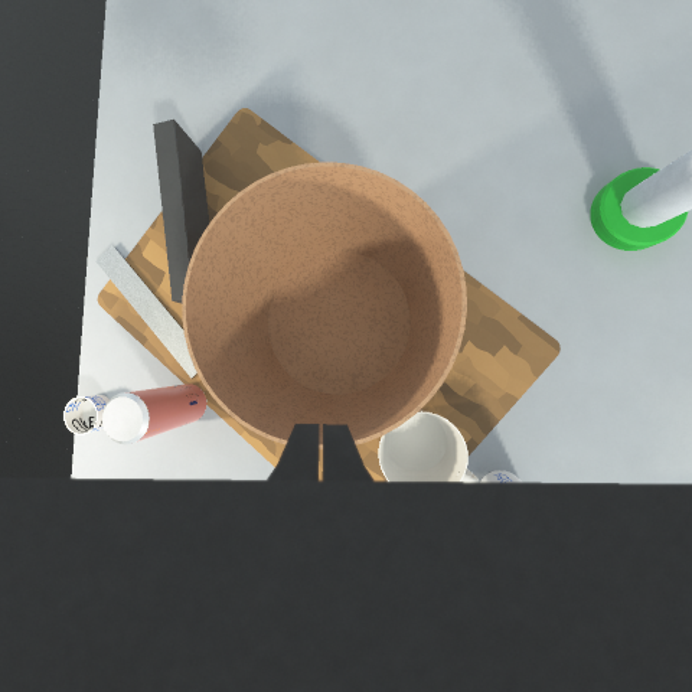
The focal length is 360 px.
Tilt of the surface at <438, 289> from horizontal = 83 deg
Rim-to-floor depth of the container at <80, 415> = 30 mm
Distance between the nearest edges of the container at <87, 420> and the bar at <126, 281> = 117 mm
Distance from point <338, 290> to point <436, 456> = 241 mm
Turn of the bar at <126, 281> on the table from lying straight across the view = 48 deg
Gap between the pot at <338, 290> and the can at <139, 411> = 83 mm
